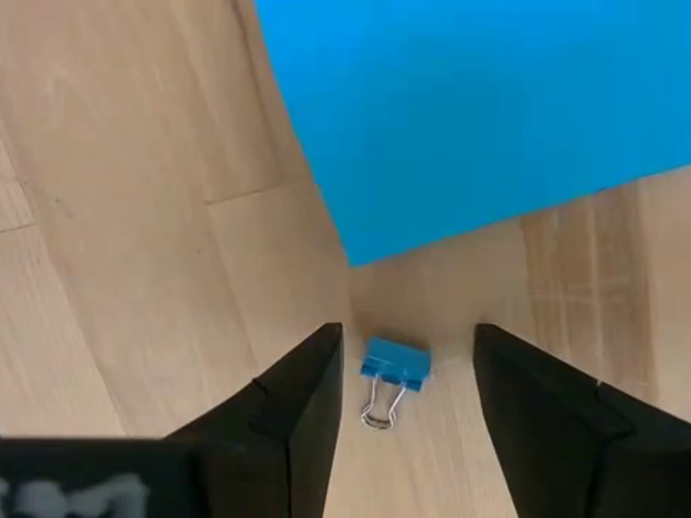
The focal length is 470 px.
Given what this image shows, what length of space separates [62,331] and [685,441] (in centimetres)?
13.8

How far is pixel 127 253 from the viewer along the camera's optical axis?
0.116 metres

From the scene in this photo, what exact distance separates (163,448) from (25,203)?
0.358 feet

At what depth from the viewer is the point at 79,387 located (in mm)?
132

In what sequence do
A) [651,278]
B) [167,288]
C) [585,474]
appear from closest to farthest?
[585,474]
[651,278]
[167,288]

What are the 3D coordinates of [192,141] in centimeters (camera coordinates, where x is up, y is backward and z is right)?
(2.6, -10.4, -3.4)

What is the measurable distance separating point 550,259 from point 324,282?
0.050m

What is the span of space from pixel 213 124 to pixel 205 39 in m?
0.017

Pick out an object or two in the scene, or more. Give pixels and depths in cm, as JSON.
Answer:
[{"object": "counter", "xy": [117, 216], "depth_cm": 11.3}]

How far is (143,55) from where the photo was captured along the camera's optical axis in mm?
101

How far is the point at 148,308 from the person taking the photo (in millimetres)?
120

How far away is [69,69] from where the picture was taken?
0.344 feet

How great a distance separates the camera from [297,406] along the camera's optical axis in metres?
0.066

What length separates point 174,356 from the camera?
12.3cm

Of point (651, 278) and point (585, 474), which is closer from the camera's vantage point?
point (585, 474)

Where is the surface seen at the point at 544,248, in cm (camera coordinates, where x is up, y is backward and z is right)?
(0.2, -9.6, 4.2)

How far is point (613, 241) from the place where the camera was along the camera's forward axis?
0.093m

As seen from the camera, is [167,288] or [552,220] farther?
[167,288]
